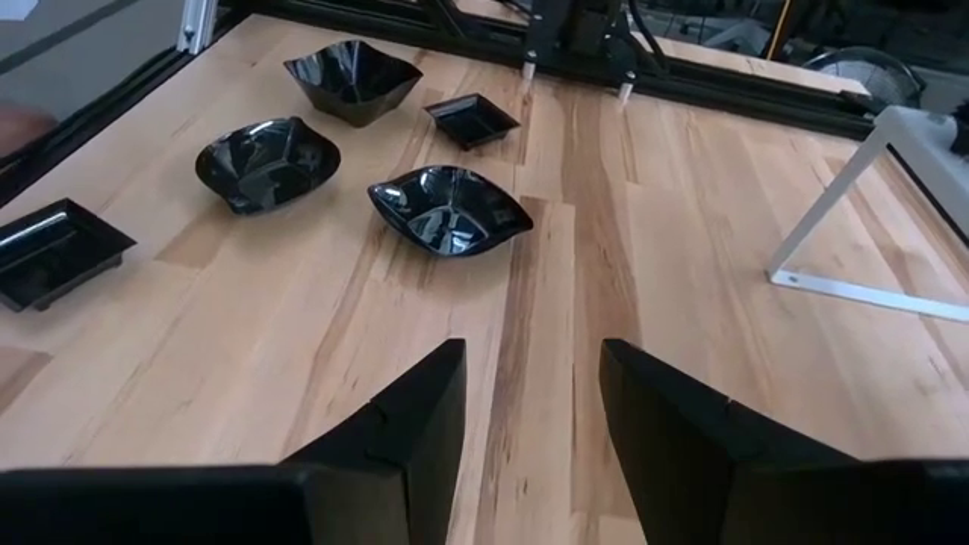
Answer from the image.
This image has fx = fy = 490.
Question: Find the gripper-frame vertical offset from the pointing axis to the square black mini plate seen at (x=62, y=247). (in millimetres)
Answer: 28 mm down

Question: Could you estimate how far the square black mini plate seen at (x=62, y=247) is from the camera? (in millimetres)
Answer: 276 mm

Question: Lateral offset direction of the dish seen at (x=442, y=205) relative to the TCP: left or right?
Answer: left

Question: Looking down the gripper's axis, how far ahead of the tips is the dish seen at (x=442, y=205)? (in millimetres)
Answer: 244 mm

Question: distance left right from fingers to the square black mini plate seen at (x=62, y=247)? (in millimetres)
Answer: 256 mm left

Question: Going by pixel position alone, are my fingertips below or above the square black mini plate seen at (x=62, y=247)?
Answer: below

